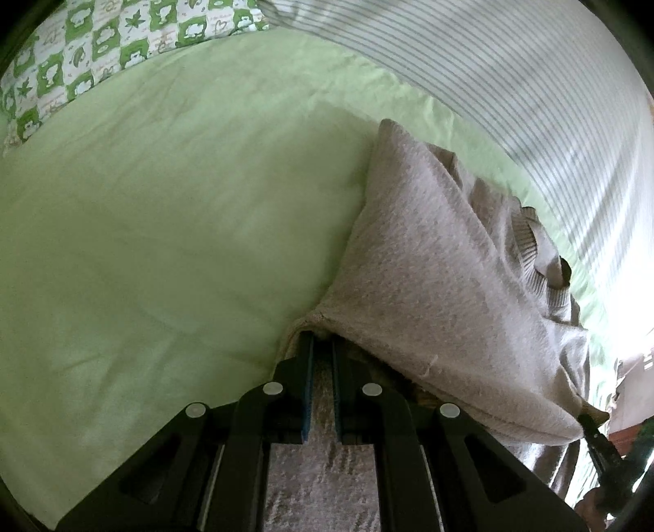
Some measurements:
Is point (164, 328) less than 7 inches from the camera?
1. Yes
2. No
1. Yes

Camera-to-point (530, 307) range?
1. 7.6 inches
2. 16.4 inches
1. 7.6 inches

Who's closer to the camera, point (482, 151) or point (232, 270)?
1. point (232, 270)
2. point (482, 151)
1. point (232, 270)

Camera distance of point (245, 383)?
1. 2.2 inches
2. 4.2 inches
2. 4.2 inches

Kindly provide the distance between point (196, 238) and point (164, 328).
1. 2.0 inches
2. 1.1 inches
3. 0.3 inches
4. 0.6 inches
1. 2.0 inches

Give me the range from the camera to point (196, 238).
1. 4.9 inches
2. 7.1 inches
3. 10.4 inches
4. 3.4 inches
1. 4.9 inches

